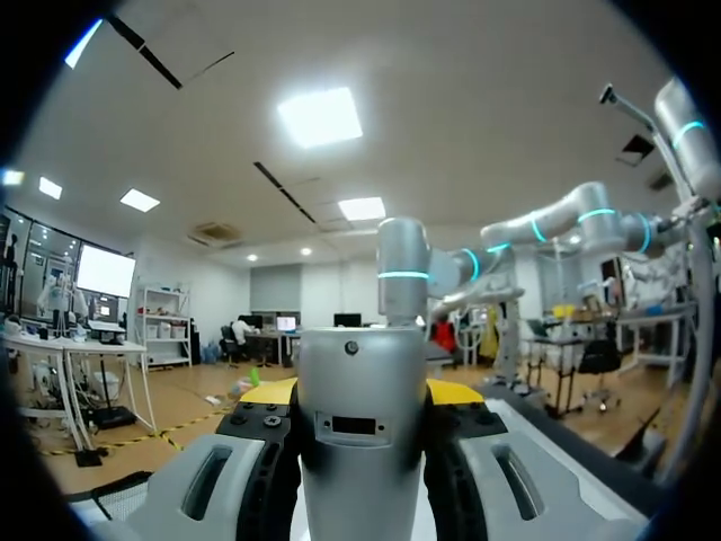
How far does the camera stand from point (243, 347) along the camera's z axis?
4.701 metres

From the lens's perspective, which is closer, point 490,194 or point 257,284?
point 490,194

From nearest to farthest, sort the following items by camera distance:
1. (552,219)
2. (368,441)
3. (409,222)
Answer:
1. (368,441)
2. (409,222)
3. (552,219)

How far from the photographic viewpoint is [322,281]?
517.6cm

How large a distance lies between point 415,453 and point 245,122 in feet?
7.744

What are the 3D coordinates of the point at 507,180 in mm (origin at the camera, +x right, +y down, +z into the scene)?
(1840, -1271, 2532)

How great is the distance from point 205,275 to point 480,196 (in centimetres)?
550.1

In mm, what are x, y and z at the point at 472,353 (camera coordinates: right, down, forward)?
(2193, 1545, 4417)

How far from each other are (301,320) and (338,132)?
412.5 centimetres

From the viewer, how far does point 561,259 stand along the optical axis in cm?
365.8

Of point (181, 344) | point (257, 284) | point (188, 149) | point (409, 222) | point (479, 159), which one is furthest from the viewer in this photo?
point (257, 284)

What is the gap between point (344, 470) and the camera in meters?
0.063

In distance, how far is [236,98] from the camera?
1.292 meters

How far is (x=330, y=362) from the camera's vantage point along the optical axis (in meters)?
0.073

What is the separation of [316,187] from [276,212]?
89.5cm

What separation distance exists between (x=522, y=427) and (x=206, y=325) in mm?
5532

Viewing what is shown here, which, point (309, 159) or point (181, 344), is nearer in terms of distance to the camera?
point (309, 159)

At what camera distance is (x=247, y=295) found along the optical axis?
5.534 metres

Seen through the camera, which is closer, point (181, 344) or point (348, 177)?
point (348, 177)

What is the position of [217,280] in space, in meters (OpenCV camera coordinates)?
(-3.421, 0.038, 4.767)

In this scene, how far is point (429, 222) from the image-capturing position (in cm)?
389.0

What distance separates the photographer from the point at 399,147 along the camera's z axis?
213.5cm

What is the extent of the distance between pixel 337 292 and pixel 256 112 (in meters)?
3.979
